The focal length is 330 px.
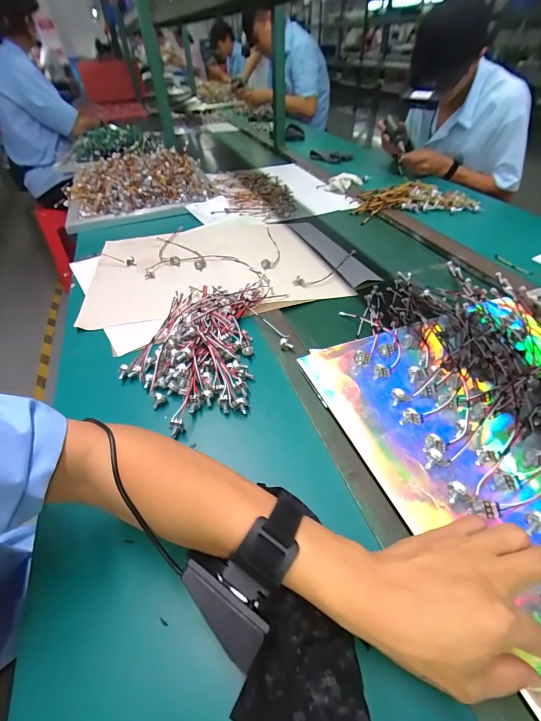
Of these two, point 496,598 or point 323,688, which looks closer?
point 496,598

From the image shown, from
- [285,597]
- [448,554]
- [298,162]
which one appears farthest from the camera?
[298,162]

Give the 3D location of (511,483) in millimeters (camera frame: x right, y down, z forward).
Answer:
(227, 116, 308)

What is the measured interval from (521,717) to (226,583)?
0.22 metres

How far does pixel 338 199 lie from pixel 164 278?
22.86 inches

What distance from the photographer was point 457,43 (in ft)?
2.60

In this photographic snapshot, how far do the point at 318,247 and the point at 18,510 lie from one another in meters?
0.69

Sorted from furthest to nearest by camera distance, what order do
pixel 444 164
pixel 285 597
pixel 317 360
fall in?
pixel 444 164 → pixel 317 360 → pixel 285 597

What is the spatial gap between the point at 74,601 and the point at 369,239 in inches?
33.13

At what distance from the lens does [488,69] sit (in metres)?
0.88

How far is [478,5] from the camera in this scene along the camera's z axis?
0.75 metres

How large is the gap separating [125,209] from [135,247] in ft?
0.57

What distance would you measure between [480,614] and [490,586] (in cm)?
1.8

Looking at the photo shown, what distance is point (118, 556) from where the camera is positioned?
30.7cm

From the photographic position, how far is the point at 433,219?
2.759 feet

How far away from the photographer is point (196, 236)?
2.563 ft

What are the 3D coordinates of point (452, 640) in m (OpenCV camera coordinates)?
(0.104, 0.161, 0.188)

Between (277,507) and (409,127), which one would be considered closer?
(277,507)

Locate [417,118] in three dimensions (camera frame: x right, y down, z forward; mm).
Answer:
(474, -783, 1053)

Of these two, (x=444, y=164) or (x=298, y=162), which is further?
(x=298, y=162)

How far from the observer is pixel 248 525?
226 mm

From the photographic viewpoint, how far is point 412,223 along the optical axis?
0.79m

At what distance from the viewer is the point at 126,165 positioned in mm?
953
